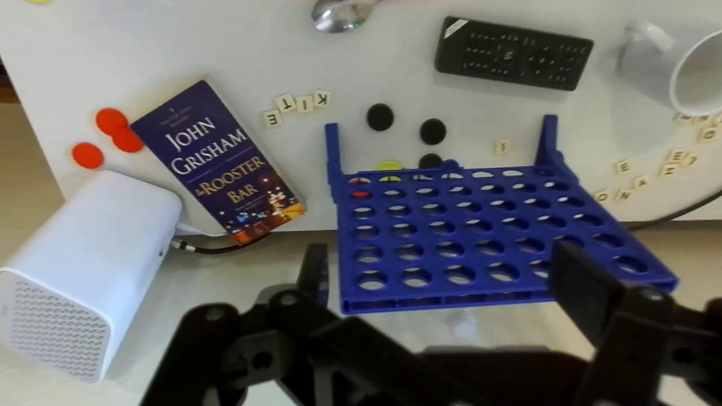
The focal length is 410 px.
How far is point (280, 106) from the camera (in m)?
0.47
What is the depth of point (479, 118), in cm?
49.5
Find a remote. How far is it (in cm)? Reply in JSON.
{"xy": [513, 54], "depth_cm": 43.9}
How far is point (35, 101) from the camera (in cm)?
45.2
